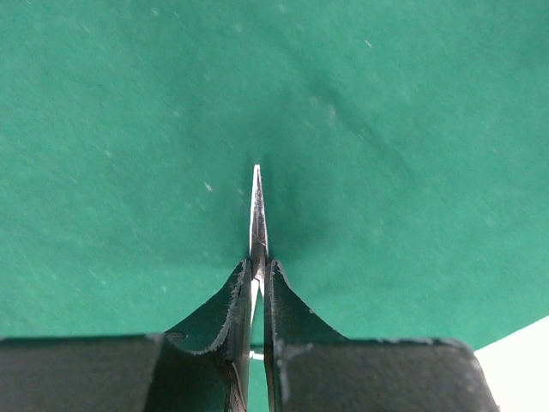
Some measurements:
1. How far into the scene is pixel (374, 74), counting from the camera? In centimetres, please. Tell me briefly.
It's roughly 10.6 cm from the lens.
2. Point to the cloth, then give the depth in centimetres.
(386, 128), 11.7 cm
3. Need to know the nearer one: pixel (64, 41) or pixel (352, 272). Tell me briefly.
Pretty sure it's pixel (64, 41).
